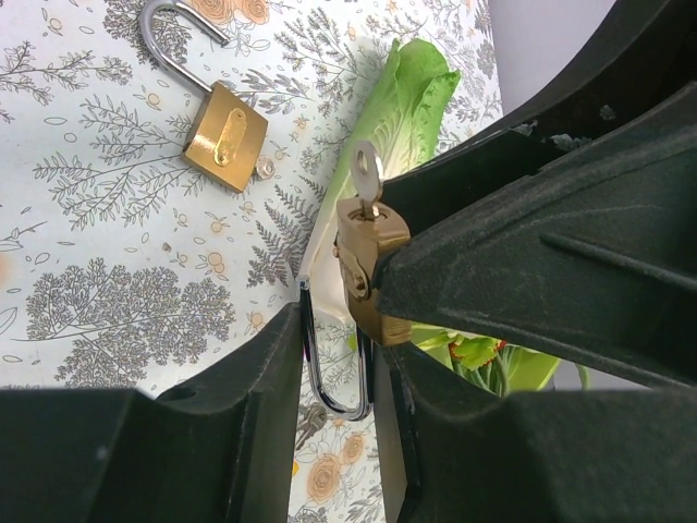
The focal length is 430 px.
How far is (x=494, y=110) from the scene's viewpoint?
655mm

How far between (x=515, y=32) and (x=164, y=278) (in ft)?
2.187

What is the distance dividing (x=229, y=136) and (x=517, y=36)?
57.5 centimetres

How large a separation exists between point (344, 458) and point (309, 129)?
12.14 inches

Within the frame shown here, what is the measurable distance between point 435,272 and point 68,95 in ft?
0.888

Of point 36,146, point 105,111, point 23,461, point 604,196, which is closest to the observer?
point 23,461

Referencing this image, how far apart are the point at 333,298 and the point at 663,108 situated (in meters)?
0.257

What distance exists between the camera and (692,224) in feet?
0.291

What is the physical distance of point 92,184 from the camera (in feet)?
0.857

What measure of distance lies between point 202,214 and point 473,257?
264mm

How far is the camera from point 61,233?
24.8cm

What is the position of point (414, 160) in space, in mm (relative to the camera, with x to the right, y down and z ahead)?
(64, -90, 368)

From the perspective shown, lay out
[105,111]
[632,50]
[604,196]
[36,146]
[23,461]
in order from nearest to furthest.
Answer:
[23,461]
[604,196]
[632,50]
[36,146]
[105,111]

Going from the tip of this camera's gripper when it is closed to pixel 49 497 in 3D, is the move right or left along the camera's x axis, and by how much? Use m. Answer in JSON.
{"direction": "left", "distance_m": 0.019}

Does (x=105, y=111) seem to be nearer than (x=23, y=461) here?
No

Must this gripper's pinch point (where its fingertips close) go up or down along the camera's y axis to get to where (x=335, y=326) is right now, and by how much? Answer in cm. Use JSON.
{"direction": "down", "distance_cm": 3.9}

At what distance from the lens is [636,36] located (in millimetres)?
110

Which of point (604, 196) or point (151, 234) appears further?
point (151, 234)

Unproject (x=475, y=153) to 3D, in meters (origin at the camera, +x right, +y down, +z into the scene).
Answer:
(0.035, -0.029, 0.109)

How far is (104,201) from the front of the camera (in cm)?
26.5

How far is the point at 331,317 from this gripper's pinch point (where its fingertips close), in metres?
0.192

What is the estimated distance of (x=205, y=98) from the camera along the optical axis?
31.2 cm

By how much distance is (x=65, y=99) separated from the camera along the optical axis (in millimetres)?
252

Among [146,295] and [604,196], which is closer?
[604,196]

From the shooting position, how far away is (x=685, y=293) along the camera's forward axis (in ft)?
0.310

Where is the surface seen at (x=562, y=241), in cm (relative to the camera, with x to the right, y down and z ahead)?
(4.4, -0.5, 8.5)

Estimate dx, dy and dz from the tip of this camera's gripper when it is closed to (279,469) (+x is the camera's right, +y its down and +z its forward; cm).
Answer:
(-1.1, 2.4, -6.2)
